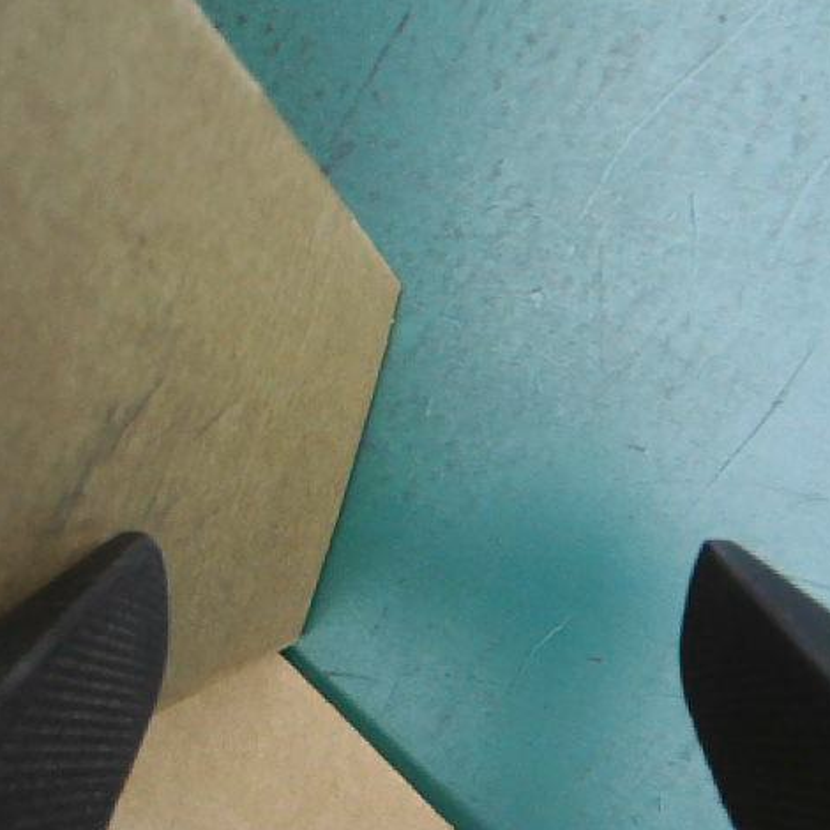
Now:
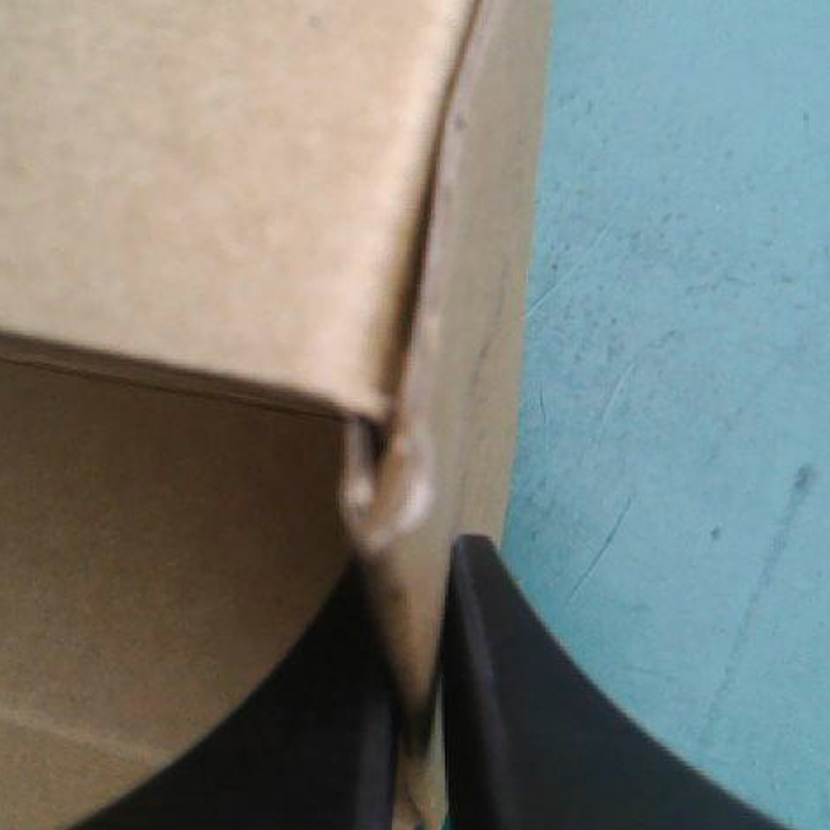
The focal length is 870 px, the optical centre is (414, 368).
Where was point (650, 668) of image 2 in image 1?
[824, 578]
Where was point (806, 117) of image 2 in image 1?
out of view
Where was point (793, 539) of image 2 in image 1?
out of view
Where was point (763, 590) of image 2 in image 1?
out of view
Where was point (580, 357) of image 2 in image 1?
[751, 148]
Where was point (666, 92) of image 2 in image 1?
out of view
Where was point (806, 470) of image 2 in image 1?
out of view
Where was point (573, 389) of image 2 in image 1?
[738, 193]
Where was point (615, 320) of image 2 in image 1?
[807, 96]
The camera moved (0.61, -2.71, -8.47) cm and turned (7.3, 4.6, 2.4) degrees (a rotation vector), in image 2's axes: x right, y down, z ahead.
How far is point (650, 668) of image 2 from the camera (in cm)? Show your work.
Same point in image 1: (824, 578)
Lens distortion: small
Corrected for the turn = (824, 578) rotated by (-7.3, -4.6, -2.4) degrees = (766, 674)
Parallax in x = 766 − 650 = 116 px
Pixels from centre = 766 − 414 = 352 px
Depth = (focal length × move right − pixels from centre × move ahead) ÷ parallax = (870 × 0.61 − 352 × (-8.47)) ÷ 116 = (530.7 − (-2981.44)) ÷ 116 = 3512.14 ÷ 116 = 30.3 cm
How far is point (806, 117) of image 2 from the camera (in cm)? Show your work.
Same point in image 1: out of view, so can't triangulate
Depth ≈ 35.1 cm
